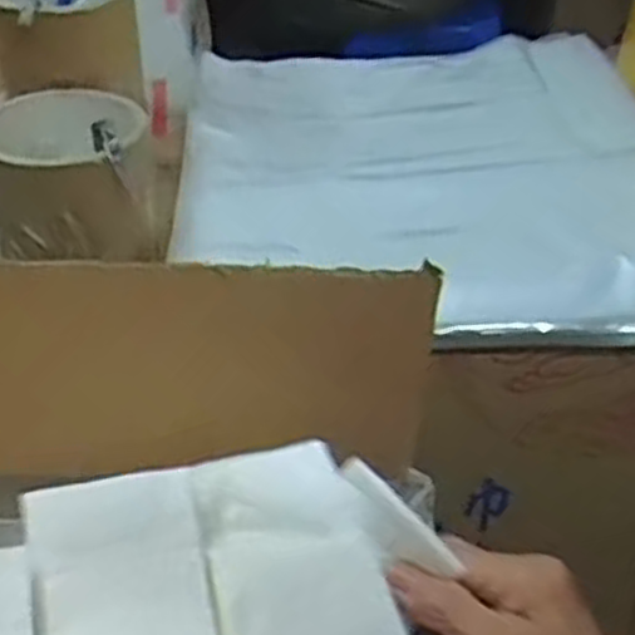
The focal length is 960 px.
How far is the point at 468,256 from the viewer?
60.5 cm

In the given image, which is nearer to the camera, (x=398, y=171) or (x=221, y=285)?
(x=221, y=285)

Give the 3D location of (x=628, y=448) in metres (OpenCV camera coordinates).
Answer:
(0.206, 0.088, 0.647)

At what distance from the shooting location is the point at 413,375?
0.471 meters

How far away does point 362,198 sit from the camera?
66.0cm

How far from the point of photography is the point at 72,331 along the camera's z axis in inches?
17.48

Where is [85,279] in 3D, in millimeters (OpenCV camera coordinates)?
(-105, -17, 430)

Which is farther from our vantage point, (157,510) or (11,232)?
(11,232)

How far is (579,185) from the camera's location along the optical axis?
639 mm

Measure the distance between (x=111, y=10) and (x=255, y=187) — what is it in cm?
15.0

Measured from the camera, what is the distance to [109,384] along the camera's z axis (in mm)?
460

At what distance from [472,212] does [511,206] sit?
0.087 feet

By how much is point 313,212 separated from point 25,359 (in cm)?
25.7

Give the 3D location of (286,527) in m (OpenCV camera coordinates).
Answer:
(-0.013, 0.086, 0.387)

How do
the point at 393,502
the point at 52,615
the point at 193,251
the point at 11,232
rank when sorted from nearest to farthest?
the point at 52,615
the point at 393,502
the point at 11,232
the point at 193,251

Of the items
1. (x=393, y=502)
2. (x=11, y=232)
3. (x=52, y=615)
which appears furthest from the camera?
(x=11, y=232)

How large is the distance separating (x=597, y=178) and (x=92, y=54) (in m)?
0.336

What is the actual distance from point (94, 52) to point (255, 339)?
272 millimetres

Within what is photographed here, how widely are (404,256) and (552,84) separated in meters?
0.219

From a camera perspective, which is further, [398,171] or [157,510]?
[398,171]

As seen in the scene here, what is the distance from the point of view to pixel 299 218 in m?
0.647

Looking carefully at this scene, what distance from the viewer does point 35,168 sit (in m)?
0.523

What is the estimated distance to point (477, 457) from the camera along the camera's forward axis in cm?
64.5
